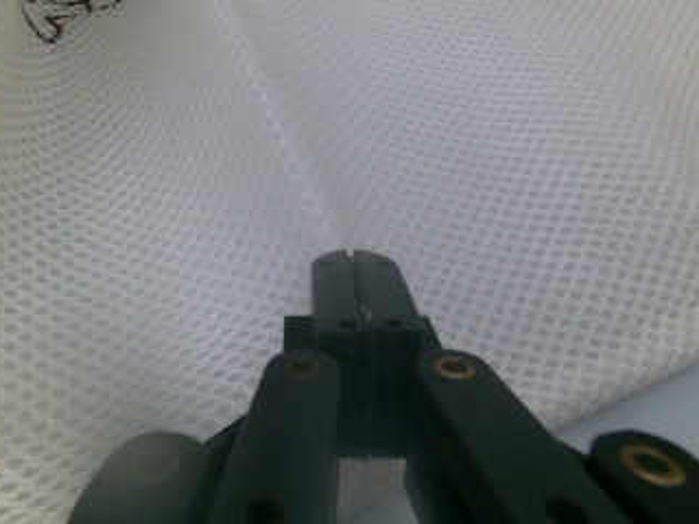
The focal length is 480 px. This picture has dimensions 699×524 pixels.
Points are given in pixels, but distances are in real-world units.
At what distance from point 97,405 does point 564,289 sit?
13.4cm

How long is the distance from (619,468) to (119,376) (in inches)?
4.35

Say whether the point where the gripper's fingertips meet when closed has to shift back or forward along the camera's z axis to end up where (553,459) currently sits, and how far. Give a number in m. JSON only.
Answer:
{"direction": "back", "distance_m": 0.057}

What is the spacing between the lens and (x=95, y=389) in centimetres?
11.6

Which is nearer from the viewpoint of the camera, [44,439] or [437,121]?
[44,439]

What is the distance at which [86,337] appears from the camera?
0.414 ft

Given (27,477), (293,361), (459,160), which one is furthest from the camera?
(459,160)

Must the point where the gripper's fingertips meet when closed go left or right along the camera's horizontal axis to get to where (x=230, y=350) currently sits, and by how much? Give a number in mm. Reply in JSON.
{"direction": "left", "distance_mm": 32}

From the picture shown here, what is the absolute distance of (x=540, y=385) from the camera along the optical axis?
0.426 ft

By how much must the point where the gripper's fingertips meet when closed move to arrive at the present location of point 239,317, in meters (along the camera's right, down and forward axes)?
(-0.031, 0.010, 0.023)

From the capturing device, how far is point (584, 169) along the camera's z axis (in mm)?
169

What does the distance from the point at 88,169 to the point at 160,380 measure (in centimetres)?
9.7

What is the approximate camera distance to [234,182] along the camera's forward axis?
0.17 m

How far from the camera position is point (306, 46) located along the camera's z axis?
0.19m

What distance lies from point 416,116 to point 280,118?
51 mm

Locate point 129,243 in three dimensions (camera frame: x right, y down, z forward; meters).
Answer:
(-0.075, -0.006, 0.155)

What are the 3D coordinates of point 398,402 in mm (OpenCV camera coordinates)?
(8, 24, 81)

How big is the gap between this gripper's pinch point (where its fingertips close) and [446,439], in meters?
0.05

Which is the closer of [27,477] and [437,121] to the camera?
[27,477]

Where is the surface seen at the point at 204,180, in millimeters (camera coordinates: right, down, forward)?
(-53, -30, 169)

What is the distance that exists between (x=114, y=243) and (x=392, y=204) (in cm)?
9.6

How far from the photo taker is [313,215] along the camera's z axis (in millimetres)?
159

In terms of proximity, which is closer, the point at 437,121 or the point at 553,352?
the point at 553,352

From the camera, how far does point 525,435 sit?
0.196 feet

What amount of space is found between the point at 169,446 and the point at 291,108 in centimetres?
14.8

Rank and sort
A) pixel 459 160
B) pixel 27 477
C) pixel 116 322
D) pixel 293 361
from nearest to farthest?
pixel 293 361
pixel 27 477
pixel 116 322
pixel 459 160

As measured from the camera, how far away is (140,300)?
0.14 meters
